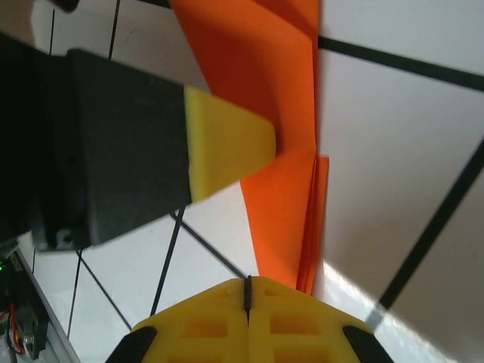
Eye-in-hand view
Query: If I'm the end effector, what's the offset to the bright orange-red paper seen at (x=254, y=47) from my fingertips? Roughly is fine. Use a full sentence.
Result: Your fingertips get to the bright orange-red paper seen at (x=254, y=47) if you move the hand 3 millimeters right, 68 millimeters up and 64 millimeters forward.
